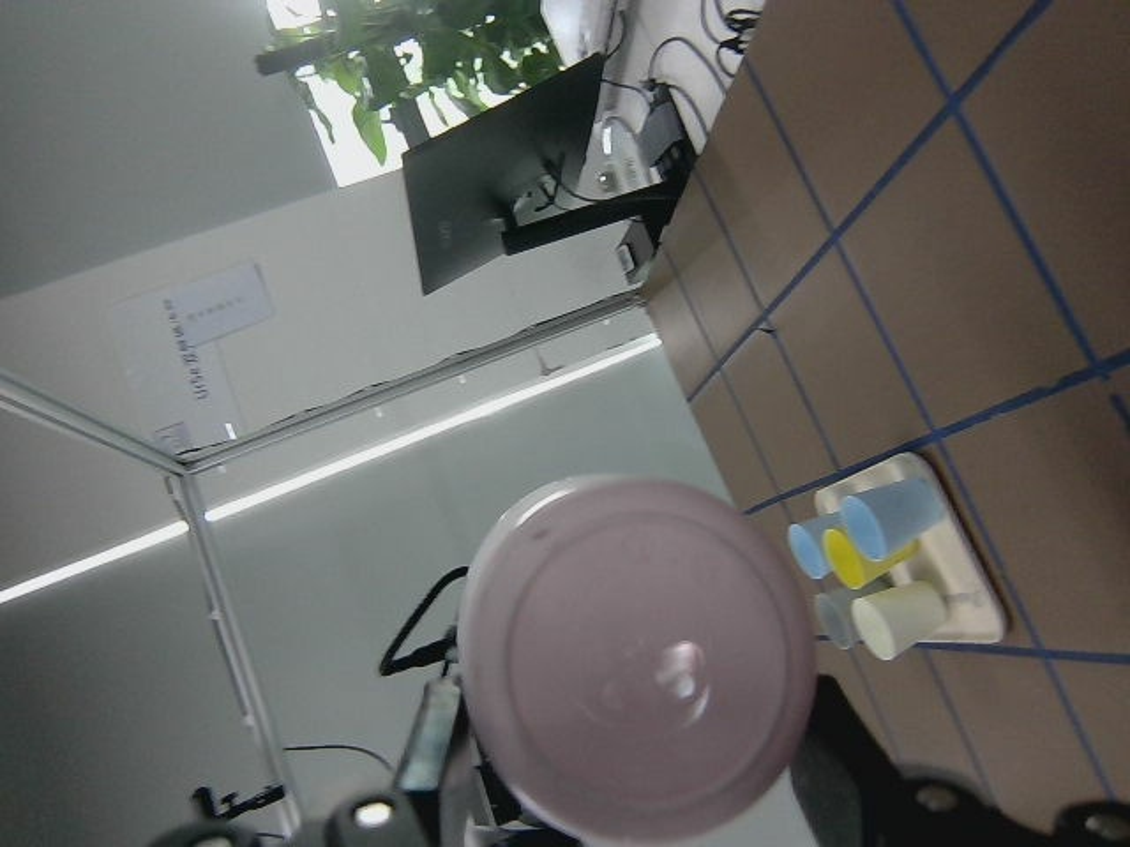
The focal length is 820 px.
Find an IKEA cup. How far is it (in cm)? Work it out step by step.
Position in the image: (888, 516)
Endpoints: (849, 536), (933, 490)
Size in the image = √((933 − 849)² + (536 − 490)²) = 96 px
Actual size ≈ 10.2 cm
Depth = focal length × actual size / size in the image = 820 × 10.2 / 96 = 87.1 cm
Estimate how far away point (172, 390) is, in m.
2.626
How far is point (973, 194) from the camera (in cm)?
67.1
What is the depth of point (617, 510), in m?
0.145
